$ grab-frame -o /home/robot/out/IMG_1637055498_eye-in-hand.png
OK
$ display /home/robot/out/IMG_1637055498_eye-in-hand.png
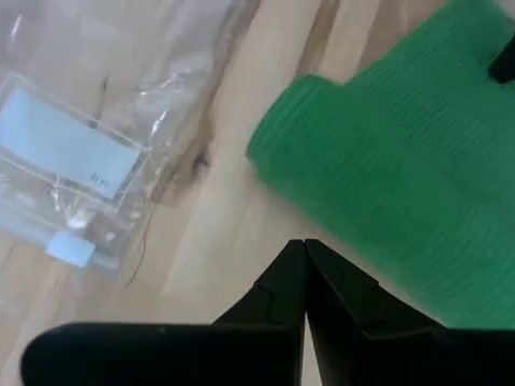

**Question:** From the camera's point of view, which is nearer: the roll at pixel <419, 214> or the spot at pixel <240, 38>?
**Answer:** the roll at pixel <419, 214>

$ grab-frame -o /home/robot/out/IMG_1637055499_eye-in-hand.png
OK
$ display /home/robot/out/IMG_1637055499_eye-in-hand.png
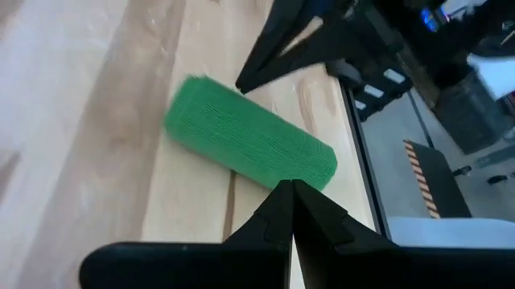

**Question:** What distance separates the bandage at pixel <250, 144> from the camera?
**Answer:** Estimated at 160 millimeters.

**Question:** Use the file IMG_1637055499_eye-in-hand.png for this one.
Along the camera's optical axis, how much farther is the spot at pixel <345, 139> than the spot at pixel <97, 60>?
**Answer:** It's 93 millimeters farther away.

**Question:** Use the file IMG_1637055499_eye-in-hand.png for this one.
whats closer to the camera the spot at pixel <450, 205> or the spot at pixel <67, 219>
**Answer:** The spot at pixel <67, 219> is in front.

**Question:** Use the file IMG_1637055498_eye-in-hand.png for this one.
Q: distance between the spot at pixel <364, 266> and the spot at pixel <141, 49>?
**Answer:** My estimate is 133 millimeters.

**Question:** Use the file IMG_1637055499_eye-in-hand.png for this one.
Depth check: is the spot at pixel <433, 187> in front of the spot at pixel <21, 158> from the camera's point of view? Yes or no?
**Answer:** No

